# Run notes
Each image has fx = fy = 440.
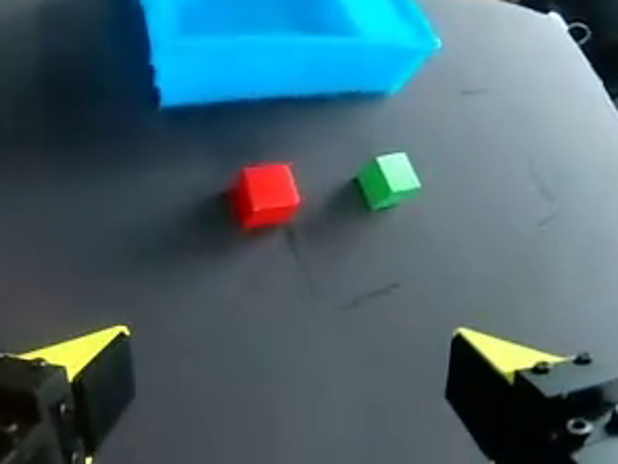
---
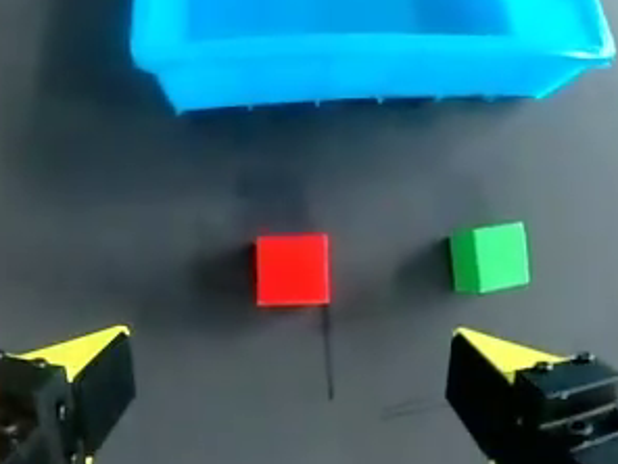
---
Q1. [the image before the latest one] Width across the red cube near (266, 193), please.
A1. 43 mm

